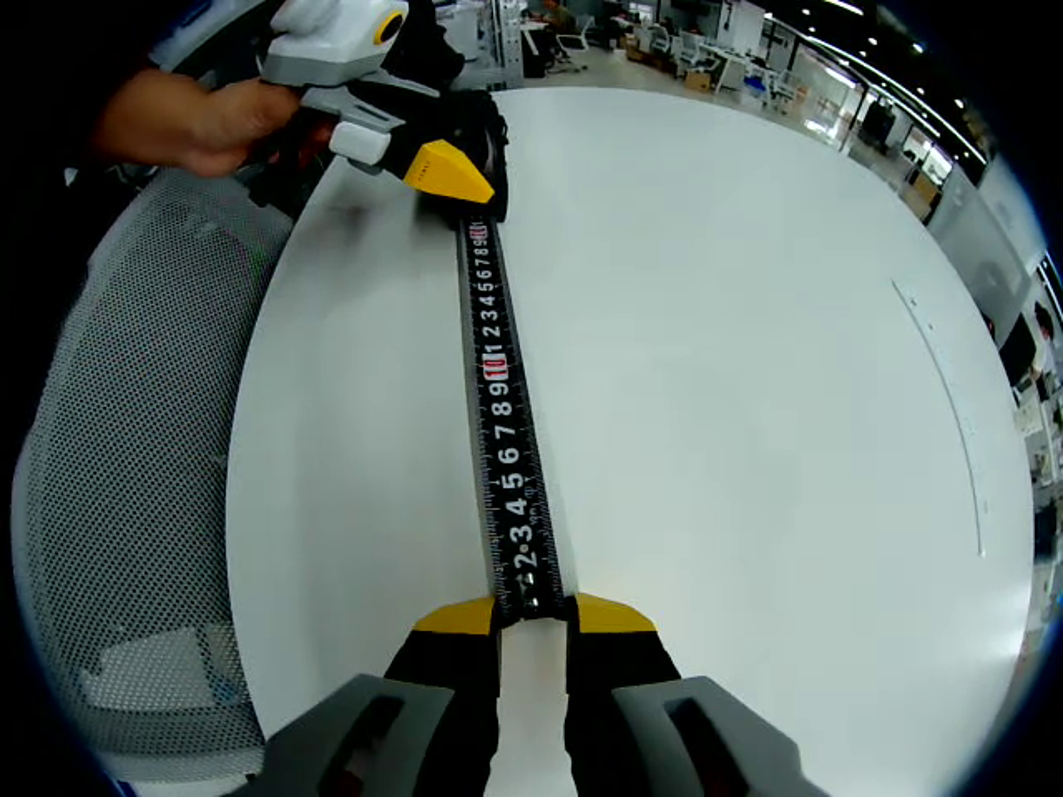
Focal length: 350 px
Query: How wide must the gripper open to fit around the black tape measure? Answer in a sentence.
Result: For the black tape measure, the width is 2.1 centimeters.
Query: Distance of the black tape measure from the lens? Answer in a sentence.
Result: The distance between the camera and the black tape measure comes out to 11.6 centimeters.
